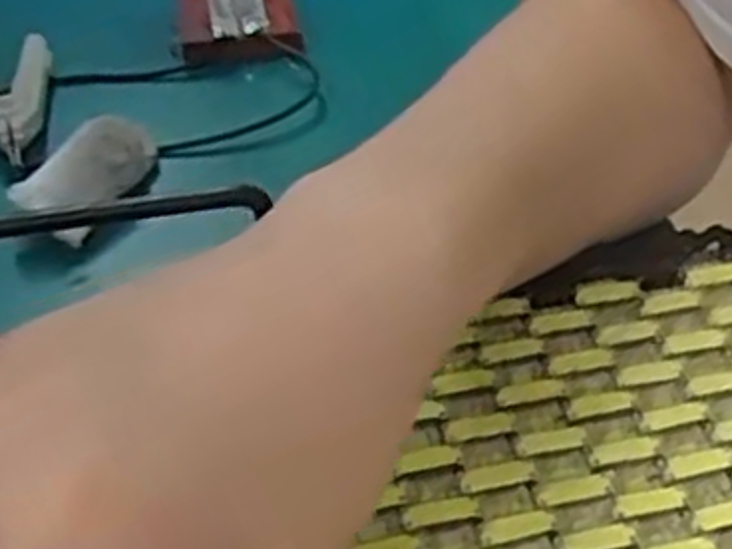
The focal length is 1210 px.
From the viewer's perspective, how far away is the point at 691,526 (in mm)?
292

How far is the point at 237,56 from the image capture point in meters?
0.49

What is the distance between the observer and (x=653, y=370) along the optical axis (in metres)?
0.33

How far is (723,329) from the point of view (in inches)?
13.49

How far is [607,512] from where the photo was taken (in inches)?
11.65

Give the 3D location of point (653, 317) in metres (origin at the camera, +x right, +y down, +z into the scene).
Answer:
(0.083, 0.012, 0.346)

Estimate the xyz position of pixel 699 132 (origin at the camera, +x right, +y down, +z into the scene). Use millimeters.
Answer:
(105, -45, 378)

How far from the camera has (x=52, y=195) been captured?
1.325ft

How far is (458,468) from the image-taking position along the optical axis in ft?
1.01

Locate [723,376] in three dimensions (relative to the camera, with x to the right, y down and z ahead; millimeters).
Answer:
(99, 28, 329)

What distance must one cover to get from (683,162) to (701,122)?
0.049 ft

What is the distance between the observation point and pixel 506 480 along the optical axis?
0.30m

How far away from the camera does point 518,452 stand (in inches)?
12.26

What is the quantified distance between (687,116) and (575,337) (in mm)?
84
